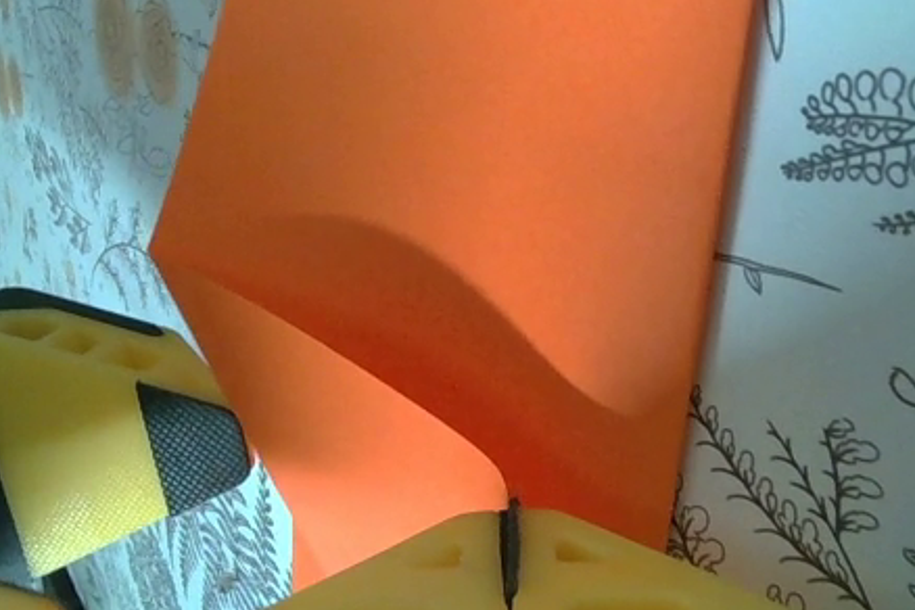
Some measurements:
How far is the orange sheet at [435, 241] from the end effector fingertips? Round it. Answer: 4cm
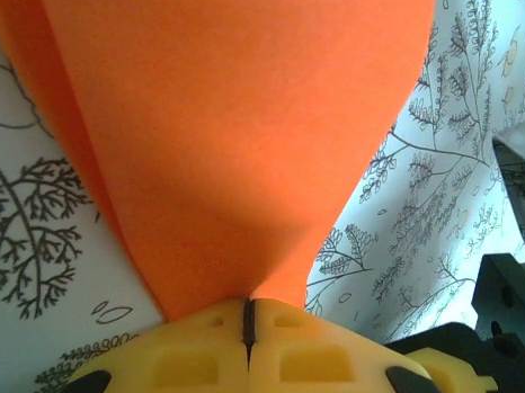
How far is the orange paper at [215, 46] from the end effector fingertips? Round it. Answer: 6cm
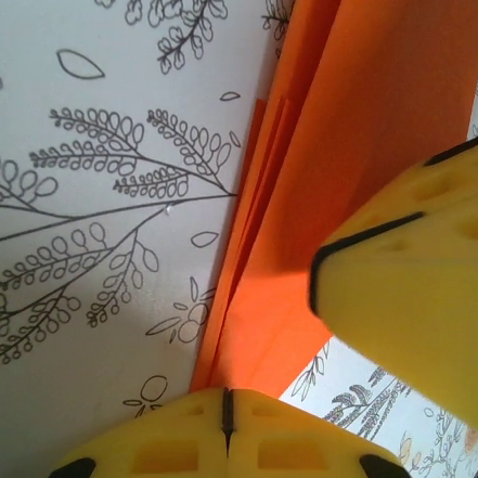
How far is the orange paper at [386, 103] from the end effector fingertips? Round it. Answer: 9cm
